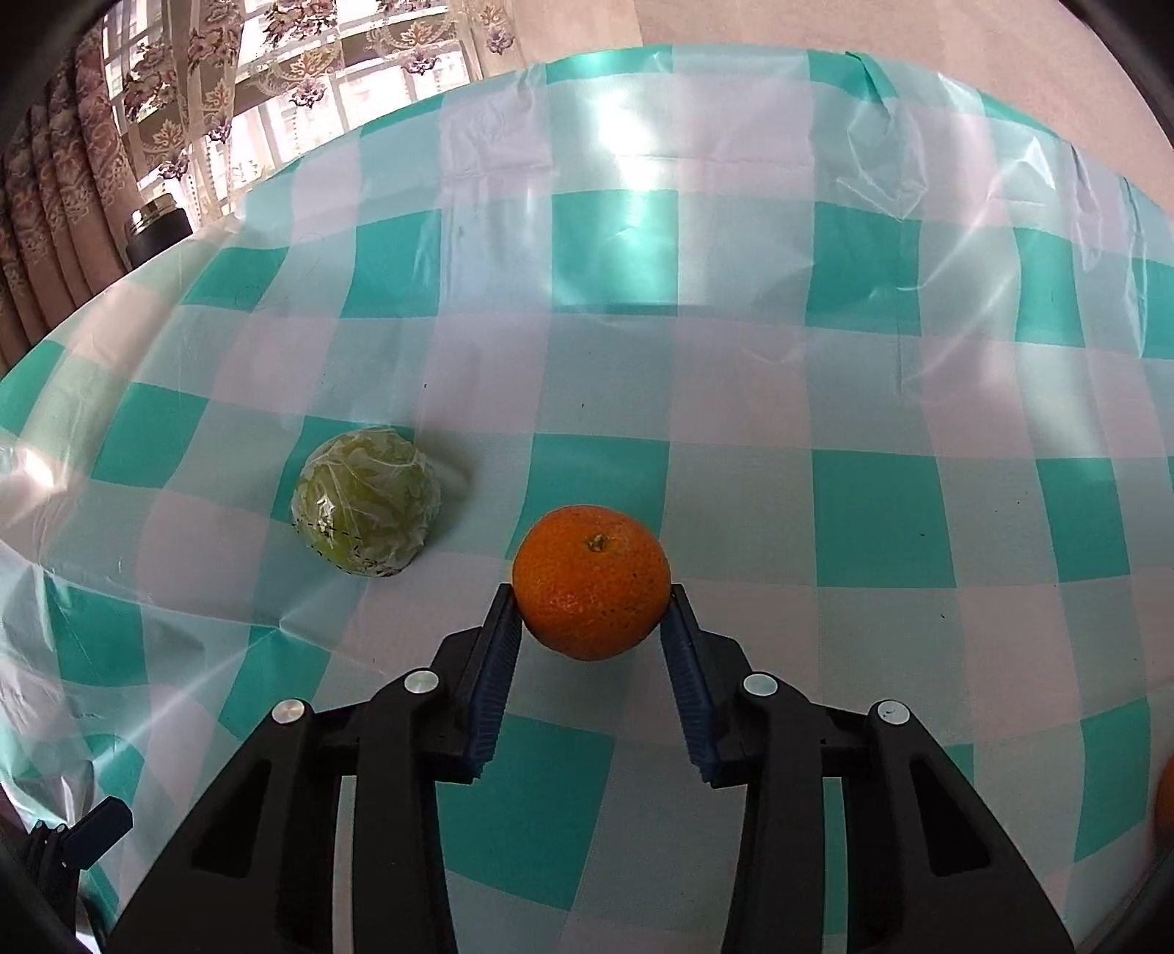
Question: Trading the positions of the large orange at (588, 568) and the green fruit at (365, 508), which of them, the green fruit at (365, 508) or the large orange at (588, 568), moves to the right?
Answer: the green fruit

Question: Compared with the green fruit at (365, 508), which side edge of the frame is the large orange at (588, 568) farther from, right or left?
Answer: left

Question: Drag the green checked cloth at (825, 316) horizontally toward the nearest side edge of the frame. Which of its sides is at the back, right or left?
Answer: left

